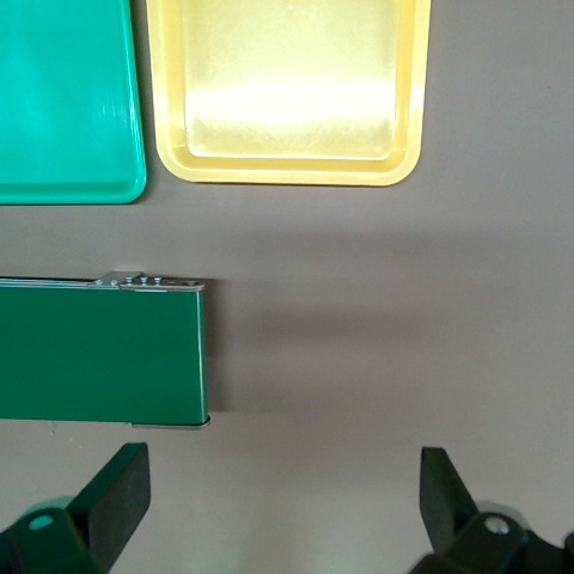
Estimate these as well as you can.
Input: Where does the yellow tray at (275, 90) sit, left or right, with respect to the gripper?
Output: left
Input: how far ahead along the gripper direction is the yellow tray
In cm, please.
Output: 33.6
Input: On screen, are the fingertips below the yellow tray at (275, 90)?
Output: yes
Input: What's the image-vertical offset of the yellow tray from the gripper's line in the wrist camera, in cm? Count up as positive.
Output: 22.6
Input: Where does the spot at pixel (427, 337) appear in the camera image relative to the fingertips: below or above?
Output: above
